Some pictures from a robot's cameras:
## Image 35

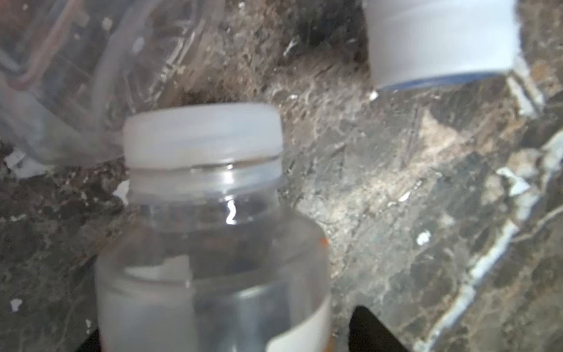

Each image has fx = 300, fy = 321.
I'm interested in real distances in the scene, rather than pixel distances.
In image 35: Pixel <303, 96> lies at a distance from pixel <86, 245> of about 9.3 cm.
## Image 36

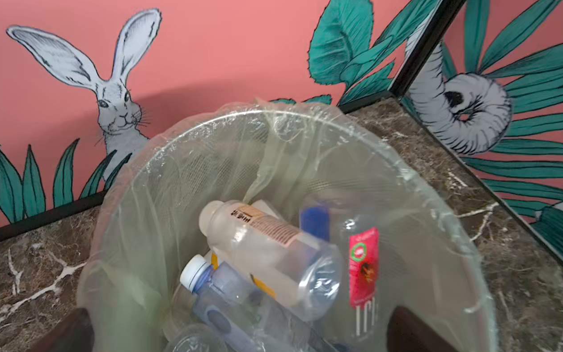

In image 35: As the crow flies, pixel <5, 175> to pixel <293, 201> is 10.3 cm.
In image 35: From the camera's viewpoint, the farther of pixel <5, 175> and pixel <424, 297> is pixel <424, 297>.
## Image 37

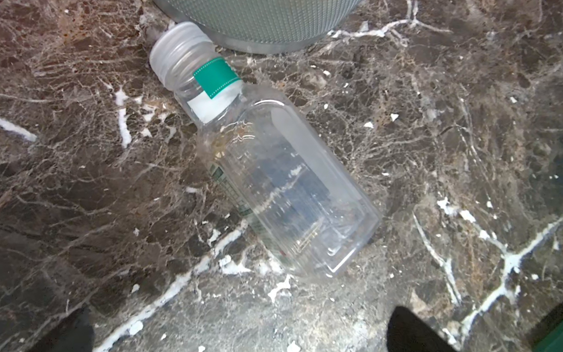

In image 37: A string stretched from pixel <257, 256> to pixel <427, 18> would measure 28.0 cm.
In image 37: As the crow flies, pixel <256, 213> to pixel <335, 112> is 12.3 cm.
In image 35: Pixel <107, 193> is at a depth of 10.1 cm.
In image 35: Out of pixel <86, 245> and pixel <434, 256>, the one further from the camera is pixel <434, 256>.
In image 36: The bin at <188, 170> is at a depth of 26.9 cm.
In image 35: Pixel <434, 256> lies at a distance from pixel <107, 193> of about 12.2 cm.
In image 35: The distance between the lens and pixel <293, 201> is 11.3 cm.
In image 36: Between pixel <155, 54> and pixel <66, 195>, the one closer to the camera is pixel <155, 54>.
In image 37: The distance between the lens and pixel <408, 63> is 29.7 cm.
